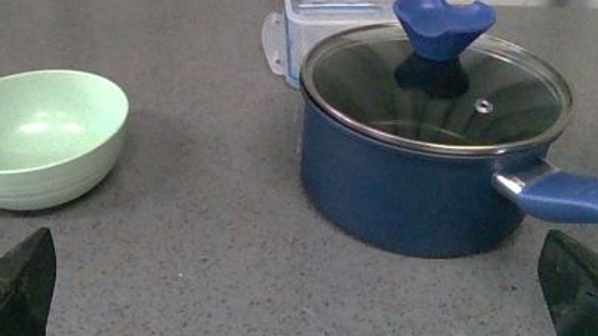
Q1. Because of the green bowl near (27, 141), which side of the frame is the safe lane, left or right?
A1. Right

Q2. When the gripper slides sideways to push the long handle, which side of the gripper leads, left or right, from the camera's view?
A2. Right

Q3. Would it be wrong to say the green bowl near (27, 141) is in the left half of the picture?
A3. No

